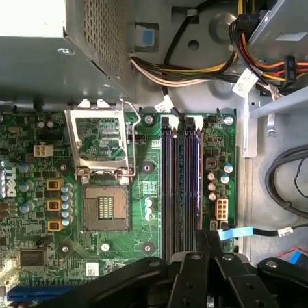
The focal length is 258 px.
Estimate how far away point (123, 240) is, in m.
0.23
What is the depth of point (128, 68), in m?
0.20
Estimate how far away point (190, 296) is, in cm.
8.0
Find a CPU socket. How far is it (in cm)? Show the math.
Position in the image: (104, 202)
Endpoints: (82, 208), (128, 208)
Size in the image = 128 − 82 = 46 px
True size ≈ 4.1 cm
Distance = focal length × true size ÷ size in the image = 258 × 4.1 ÷ 46 = 23.0 cm
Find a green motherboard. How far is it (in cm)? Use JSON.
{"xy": [19, 195], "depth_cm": 22.8}
